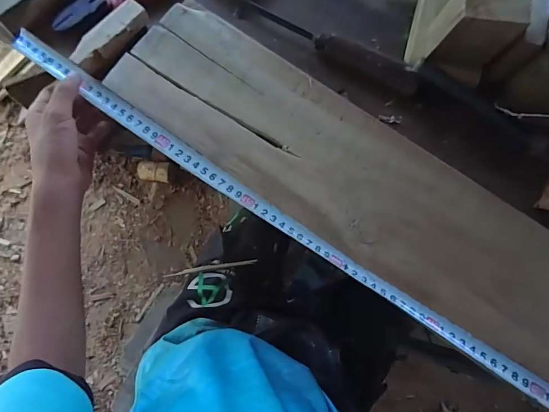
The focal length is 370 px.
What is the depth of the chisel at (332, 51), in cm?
40.0
